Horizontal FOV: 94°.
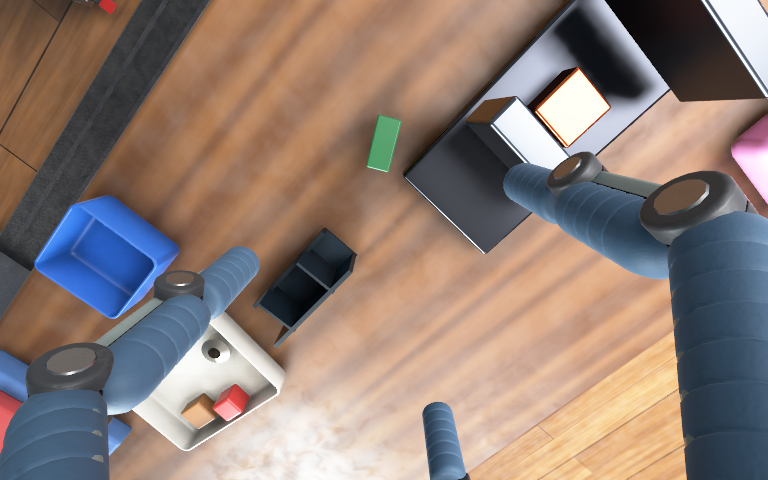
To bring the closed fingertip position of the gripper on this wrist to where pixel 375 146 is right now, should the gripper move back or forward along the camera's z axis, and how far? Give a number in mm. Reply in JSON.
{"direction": "forward", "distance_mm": 159}

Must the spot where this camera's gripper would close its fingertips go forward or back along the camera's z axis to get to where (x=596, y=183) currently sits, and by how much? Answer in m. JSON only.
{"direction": "back", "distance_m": 0.069}

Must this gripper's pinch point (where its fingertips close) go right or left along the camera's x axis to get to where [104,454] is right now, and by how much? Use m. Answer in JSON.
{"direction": "left", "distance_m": 0.061}

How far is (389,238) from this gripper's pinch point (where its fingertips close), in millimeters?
254

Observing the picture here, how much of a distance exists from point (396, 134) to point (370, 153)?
29mm

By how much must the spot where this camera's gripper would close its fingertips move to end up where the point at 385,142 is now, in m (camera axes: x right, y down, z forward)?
(-0.006, -0.114, 0.158)

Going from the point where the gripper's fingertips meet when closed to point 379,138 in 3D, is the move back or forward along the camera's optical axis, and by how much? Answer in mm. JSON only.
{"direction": "forward", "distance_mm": 157}

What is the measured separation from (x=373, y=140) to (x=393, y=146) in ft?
0.062

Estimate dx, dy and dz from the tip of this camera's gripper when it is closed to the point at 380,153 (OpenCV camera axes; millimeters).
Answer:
(-10, -104, 161)

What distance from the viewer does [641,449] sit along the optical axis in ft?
4.971

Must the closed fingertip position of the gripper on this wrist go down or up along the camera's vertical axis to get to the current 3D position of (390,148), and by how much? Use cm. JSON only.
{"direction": "up", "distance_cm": 10.9}

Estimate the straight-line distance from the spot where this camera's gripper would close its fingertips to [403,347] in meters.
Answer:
0.324

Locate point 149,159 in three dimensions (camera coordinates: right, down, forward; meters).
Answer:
(-0.257, -0.088, 0.390)

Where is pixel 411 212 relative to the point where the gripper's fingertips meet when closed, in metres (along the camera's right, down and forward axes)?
(0.024, -0.057, 0.241)

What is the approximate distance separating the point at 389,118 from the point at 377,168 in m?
0.045

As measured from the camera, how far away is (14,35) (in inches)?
40.15

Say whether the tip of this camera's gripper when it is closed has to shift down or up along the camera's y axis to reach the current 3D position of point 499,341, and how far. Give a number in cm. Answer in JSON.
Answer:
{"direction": "down", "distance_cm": 10.7}

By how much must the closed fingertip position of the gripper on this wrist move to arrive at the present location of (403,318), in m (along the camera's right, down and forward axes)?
(0.018, 0.075, 0.288)

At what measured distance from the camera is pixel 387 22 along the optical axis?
1.127ft

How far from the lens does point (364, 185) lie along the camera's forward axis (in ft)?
1.301
